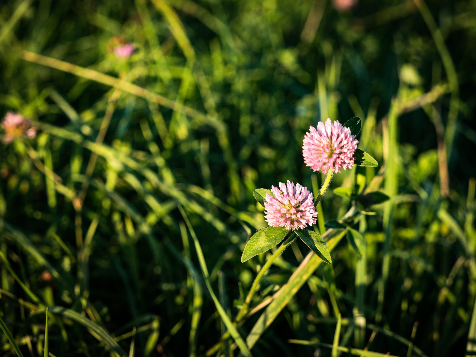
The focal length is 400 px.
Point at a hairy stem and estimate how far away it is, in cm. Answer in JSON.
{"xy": [260, 275], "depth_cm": 17.4}
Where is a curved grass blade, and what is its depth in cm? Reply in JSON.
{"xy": [289, 291], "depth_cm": 19.5}
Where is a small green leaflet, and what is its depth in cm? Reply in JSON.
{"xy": [263, 241], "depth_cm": 16.3}
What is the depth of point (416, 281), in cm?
25.3
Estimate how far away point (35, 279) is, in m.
0.247
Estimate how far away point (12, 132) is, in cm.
26.9
